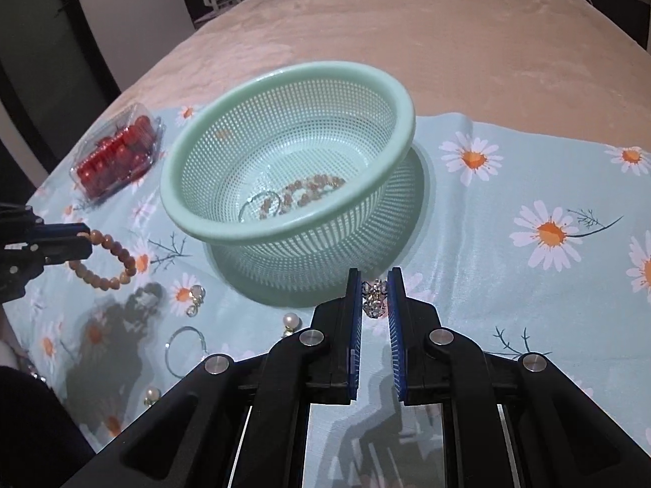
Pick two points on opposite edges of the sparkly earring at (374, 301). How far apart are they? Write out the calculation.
Physical span ≈ 2.8 cm
Edges: (373, 280), (375, 319)
Span in the image = √((375 - 373)² + (319 - 280)²) = 39 px
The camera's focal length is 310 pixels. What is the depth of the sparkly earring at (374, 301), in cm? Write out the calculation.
Depth = focal length × physical span / span in the image = 310 × 2.8 / 39 = 22.3 cm
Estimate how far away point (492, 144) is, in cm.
27.5
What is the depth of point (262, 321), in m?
0.21
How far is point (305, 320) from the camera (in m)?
0.21
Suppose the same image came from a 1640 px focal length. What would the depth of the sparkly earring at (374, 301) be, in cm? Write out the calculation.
Depth = focal length × physical span / span in the image = 1640 × 2.8 / 39 = 117.7 cm
